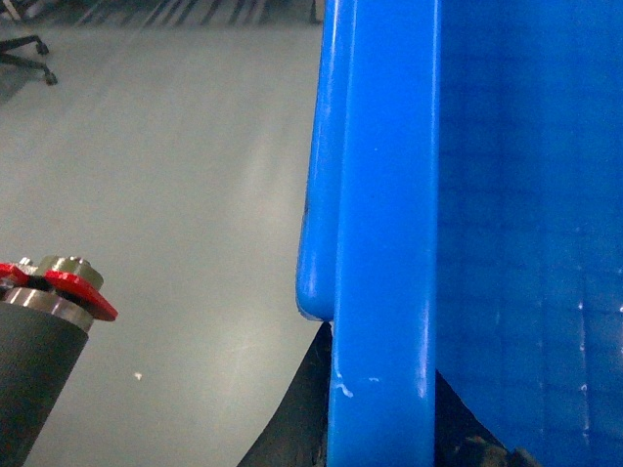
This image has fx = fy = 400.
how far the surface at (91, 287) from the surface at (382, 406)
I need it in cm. 44 cm.
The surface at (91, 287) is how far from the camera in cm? 43 cm.
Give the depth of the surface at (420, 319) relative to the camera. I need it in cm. 6 cm.
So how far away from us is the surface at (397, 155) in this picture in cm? 7 cm.
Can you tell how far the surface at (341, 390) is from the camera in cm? 6 cm.
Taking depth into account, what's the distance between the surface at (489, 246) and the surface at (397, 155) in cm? 17 cm.
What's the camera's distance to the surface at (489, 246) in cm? 21 cm.
